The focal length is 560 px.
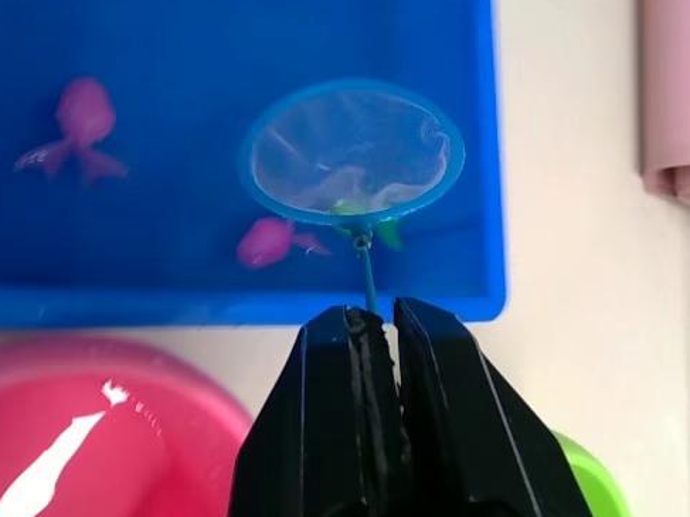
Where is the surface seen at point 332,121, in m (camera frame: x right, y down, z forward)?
(-0.004, -0.048, 0.198)

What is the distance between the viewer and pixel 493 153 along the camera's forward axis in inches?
8.67

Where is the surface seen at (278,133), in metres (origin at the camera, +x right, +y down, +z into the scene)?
(-0.023, -0.044, 0.198)

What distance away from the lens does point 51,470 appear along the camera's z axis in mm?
181

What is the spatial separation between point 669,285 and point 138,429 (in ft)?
1.301

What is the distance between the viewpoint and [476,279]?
0.218 metres

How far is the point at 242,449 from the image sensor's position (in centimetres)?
6.2

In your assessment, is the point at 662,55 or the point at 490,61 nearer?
the point at 490,61

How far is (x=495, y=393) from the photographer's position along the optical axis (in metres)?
0.067

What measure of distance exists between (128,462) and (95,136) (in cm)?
11.4

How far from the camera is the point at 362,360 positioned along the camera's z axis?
73 millimetres

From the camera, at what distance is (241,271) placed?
21.9 cm

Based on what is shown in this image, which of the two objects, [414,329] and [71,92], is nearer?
[414,329]

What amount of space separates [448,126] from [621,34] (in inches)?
11.92

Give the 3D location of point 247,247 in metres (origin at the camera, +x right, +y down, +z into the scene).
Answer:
(-0.038, -0.004, 0.216)

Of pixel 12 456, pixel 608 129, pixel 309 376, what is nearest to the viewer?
pixel 309 376

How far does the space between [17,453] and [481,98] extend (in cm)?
20.7

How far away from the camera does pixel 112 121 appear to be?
19.8cm

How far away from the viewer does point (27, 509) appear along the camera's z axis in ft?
0.584

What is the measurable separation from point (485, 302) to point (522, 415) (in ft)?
0.505

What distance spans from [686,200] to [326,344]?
44.1 centimetres

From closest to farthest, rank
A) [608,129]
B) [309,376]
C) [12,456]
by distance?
[309,376] → [12,456] → [608,129]

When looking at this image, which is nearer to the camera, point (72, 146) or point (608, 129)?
point (72, 146)
